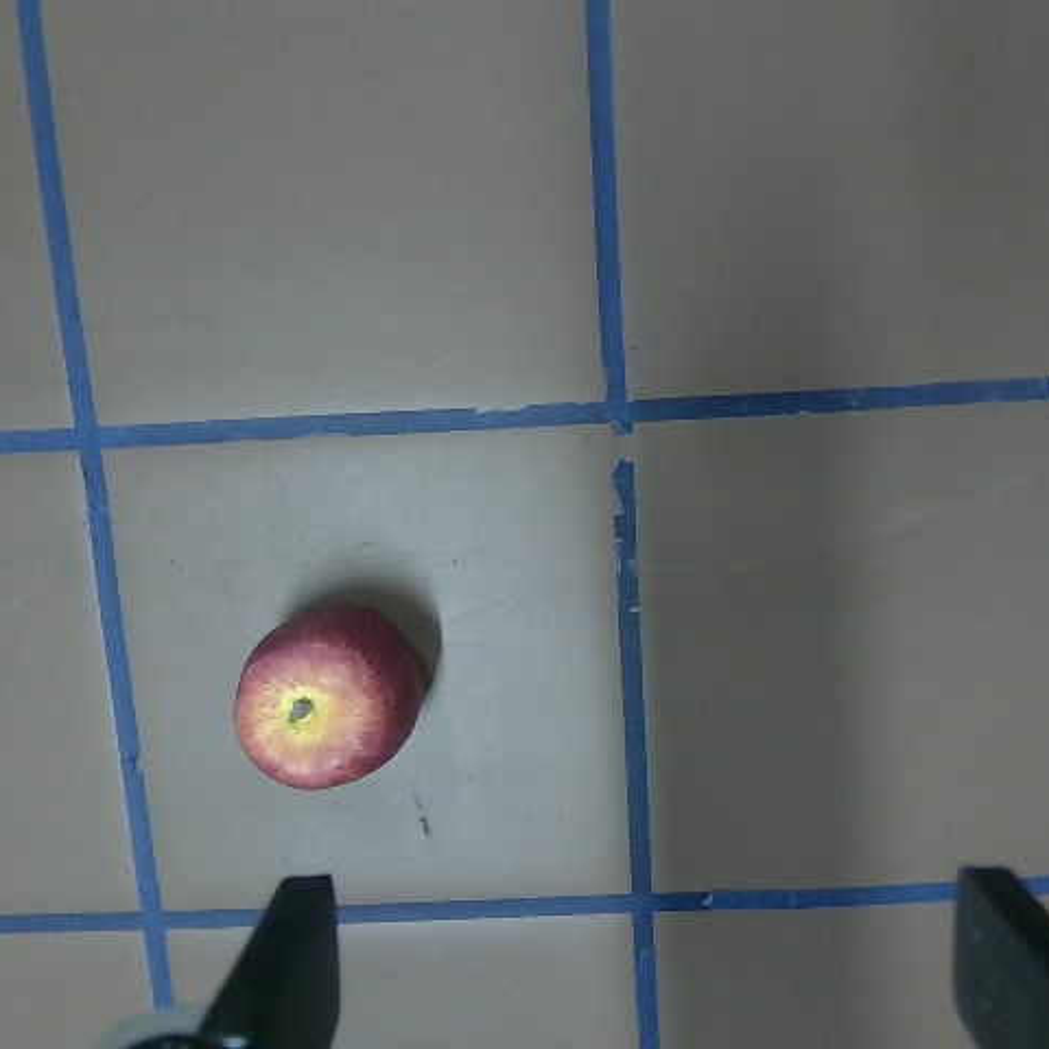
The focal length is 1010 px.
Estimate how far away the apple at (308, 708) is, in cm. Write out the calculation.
Physical size ≈ 8.3 cm
Opposite edges: (241, 744), (416, 650)
Apparent size = √((416 − 241)² + (744 − 650)²) = 199 px
Depth = focal length × physical size / apparent size = 1010 × 8.3 / 199 = 42.1 cm
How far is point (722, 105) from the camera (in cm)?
42.6
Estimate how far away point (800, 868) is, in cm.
48.8
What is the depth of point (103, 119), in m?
0.43
